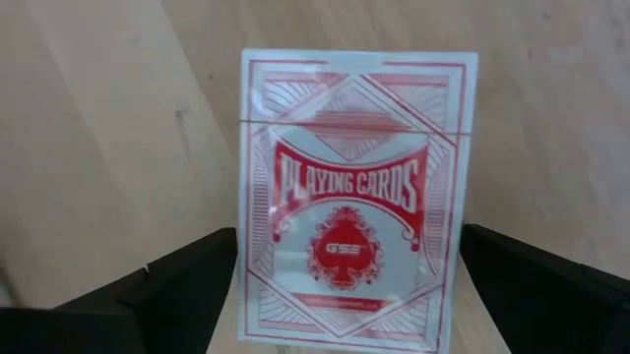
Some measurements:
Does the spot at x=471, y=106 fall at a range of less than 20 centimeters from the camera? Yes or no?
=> yes
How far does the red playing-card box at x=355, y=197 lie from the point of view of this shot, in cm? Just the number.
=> 9.3
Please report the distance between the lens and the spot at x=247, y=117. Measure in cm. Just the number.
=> 9.5
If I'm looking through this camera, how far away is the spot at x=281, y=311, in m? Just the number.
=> 0.099
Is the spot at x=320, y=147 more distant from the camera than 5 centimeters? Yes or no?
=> yes
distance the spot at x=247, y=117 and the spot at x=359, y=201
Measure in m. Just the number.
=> 0.041
